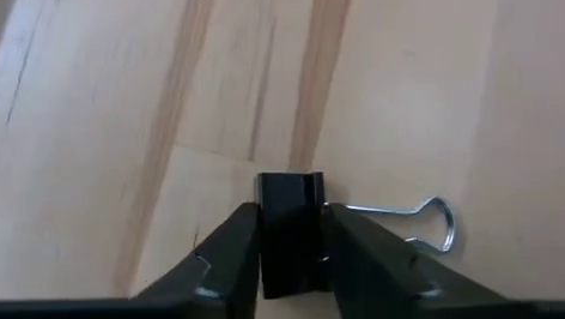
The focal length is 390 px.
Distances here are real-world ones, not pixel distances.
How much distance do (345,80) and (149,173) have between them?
0.064m

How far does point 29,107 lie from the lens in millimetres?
118

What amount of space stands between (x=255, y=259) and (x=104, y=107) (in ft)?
0.230

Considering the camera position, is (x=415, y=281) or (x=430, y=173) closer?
(x=415, y=281)

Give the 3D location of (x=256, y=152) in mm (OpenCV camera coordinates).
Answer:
(-8, -2, 112)

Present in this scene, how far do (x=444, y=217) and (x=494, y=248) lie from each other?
15 millimetres

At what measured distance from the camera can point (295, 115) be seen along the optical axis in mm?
113

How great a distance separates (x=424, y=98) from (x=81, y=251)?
10.8 cm

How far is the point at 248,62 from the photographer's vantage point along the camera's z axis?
116 millimetres

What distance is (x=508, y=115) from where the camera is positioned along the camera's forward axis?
11.0 cm

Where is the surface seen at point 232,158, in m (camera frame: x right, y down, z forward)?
(-0.015, 0.000, 0.112)

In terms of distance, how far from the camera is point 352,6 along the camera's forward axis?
4.61 inches

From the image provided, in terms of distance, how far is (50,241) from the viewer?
112mm

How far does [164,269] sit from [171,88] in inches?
2.10

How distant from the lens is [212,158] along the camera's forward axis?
4.43 inches

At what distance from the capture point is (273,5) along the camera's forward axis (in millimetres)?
119

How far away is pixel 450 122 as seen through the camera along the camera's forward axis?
110mm

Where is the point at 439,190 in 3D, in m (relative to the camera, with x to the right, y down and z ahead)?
(0.043, 0.008, 0.108)

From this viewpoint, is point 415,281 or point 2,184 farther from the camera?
point 2,184

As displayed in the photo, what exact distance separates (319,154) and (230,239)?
0.139 ft

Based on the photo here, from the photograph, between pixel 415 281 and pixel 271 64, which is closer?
pixel 415 281
